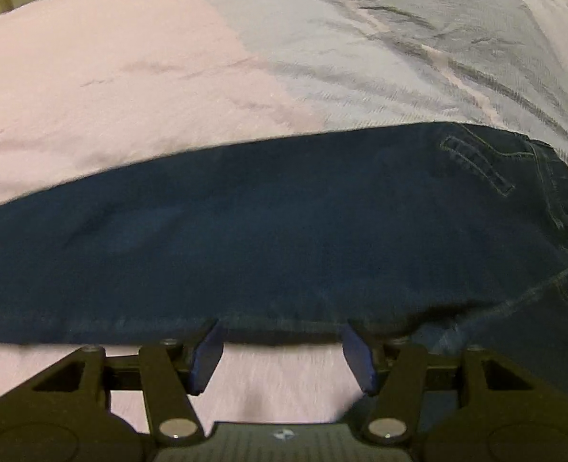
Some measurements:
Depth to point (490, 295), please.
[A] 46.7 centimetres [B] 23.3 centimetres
B
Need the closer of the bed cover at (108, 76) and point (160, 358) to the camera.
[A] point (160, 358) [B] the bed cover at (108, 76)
A
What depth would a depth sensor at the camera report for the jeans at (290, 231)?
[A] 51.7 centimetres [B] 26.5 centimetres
B
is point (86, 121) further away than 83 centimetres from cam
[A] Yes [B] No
B
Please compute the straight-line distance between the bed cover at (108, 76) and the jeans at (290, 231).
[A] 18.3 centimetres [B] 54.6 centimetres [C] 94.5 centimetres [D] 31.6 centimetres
D
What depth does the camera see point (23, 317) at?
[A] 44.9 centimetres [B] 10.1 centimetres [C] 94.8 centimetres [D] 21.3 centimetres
D
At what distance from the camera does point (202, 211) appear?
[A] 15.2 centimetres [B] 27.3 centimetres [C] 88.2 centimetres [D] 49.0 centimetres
B
